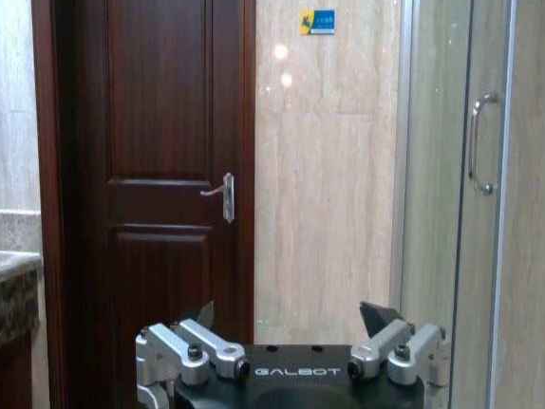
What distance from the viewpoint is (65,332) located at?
1189mm

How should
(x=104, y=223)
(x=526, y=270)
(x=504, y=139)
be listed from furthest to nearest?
1. (x=104, y=223)
2. (x=526, y=270)
3. (x=504, y=139)

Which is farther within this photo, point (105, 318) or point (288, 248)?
point (105, 318)

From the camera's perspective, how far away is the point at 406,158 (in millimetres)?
1050

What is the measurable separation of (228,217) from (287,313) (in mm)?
356

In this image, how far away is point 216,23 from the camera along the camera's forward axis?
3.930 ft

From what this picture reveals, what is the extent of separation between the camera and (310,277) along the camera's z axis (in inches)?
44.00

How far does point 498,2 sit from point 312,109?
1.840 feet

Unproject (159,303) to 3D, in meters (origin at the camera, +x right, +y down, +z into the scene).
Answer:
(-0.466, 0.303, 1.257)

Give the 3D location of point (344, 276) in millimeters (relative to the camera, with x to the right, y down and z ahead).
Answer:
(257, 195, 1112)

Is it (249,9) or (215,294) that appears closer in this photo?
(249,9)

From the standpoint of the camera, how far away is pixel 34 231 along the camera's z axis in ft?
3.78

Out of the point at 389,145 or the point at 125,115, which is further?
the point at 125,115

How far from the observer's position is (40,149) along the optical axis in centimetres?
113.8

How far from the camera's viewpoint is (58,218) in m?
1.15

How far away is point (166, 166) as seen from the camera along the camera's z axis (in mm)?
1229

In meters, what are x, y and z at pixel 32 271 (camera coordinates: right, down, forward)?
(-0.890, 0.188, 1.132)

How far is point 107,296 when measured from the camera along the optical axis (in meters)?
1.26

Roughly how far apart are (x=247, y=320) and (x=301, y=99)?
62.6 cm

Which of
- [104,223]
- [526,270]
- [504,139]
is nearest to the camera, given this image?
[504,139]

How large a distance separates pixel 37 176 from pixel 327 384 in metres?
1.39

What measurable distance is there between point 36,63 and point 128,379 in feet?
3.23

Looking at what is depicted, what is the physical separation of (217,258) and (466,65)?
0.94 metres
